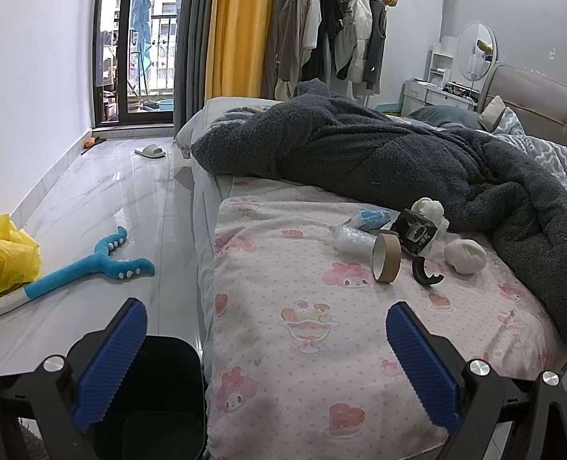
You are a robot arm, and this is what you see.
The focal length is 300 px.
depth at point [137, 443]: 44.4 centimeters
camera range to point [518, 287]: 37.5 centimeters
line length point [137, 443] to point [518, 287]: 76.4 centimeters
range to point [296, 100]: 55.7 centimeters
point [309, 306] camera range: 30.4 centimeters
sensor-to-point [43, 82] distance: 103.5 centimeters
